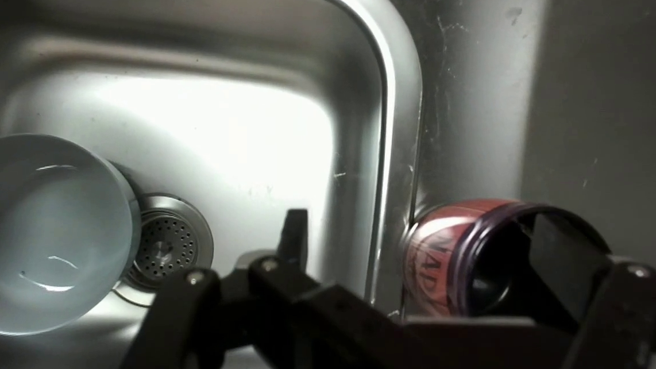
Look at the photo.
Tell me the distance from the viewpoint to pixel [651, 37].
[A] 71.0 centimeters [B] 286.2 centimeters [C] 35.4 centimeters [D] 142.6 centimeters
[C] 35.4 centimeters
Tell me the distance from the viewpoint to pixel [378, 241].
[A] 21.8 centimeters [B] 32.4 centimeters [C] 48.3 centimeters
[B] 32.4 centimeters
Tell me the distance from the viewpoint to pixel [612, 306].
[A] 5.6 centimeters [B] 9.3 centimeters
[B] 9.3 centimeters
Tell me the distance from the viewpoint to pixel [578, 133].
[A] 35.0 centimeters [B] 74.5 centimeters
[A] 35.0 centimeters
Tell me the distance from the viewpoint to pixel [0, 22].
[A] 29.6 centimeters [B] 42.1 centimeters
[B] 42.1 centimeters
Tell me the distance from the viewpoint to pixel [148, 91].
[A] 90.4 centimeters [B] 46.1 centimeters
[B] 46.1 centimeters
